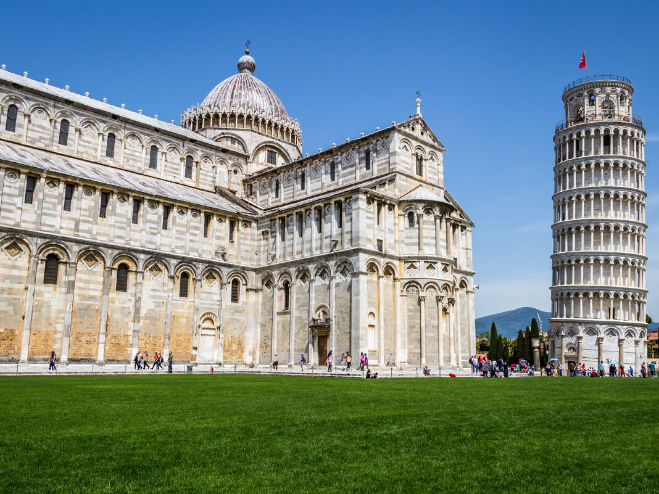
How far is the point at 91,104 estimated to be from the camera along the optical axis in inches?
1880

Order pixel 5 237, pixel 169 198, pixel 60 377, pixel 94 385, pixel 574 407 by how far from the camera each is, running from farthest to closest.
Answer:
pixel 169 198 → pixel 5 237 → pixel 60 377 → pixel 94 385 → pixel 574 407

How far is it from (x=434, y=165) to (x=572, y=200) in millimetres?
36123

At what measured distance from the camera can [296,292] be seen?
44342 millimetres

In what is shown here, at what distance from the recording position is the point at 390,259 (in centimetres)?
4189

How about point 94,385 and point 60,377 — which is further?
point 60,377

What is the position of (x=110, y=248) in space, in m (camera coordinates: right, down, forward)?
(-14.95, 0.13, 39.97)

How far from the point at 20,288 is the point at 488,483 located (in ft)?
116

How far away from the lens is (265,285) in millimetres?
47433

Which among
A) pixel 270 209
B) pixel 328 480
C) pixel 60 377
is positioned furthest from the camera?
pixel 270 209

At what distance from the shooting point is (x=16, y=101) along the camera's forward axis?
139ft

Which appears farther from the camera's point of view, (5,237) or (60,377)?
(5,237)

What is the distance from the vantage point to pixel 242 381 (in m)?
26.2

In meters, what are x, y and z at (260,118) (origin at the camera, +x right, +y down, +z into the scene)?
(-6.90, -12.94, 58.55)

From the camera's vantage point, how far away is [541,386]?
2473 cm

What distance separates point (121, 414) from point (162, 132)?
4020 centimetres

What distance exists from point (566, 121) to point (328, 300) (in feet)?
177

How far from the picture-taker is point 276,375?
34.7 m

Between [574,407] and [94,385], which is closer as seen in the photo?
[574,407]

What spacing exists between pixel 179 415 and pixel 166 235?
31.3m

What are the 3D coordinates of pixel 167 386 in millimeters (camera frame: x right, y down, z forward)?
(-6189, 5329, 22332)

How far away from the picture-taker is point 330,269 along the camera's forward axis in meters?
41.5

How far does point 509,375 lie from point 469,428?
31.4m
